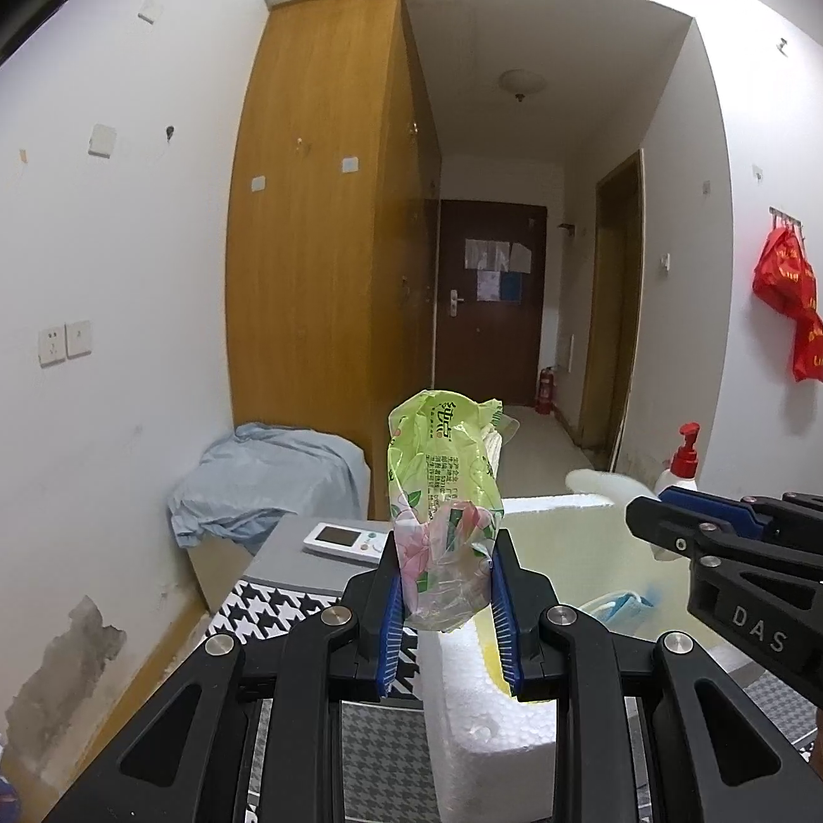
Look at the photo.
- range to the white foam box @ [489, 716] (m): 0.109
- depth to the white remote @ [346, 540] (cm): 44.8
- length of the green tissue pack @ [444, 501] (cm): 7.6
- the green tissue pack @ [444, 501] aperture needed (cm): 3.4
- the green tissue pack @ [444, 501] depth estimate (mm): 110
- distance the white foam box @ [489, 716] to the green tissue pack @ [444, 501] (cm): 7.9
